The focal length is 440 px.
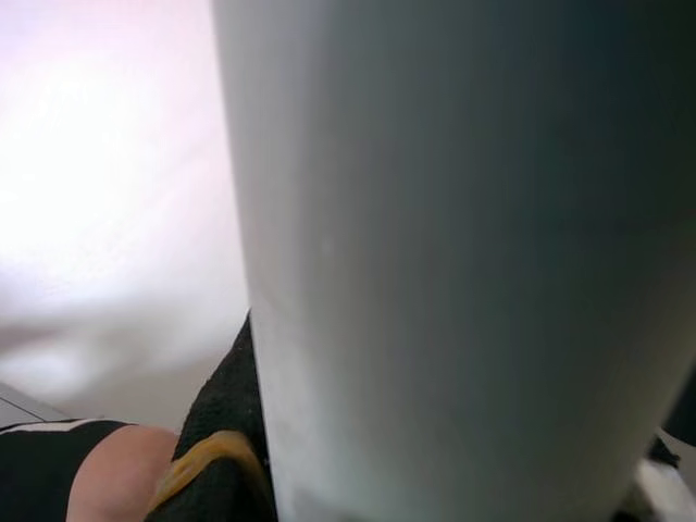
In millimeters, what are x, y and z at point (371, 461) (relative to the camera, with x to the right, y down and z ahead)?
(3, 30, 64)

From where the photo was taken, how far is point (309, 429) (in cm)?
6.6

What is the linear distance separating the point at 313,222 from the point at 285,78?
1.57 inches

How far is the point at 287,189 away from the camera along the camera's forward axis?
0.064 metres

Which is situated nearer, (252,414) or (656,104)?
(656,104)

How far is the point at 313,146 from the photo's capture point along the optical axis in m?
0.069

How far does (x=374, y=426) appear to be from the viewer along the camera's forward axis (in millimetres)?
58

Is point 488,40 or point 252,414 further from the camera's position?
point 252,414

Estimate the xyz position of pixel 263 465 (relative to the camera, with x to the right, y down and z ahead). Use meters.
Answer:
(-0.014, 0.033, 0.069)

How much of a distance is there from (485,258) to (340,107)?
35 mm

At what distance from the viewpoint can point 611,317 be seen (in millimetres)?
51

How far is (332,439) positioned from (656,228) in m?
0.049

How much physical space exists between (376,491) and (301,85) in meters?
0.068

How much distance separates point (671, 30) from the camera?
0.149ft

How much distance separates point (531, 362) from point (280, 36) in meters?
0.074

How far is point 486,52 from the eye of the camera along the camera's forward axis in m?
0.045

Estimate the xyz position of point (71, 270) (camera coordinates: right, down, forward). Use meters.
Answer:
(-0.445, 0.022, 0.695)

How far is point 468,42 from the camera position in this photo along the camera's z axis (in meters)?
0.046

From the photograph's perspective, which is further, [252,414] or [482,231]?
[252,414]

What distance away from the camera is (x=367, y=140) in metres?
0.053

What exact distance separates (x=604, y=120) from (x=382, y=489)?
0.192ft
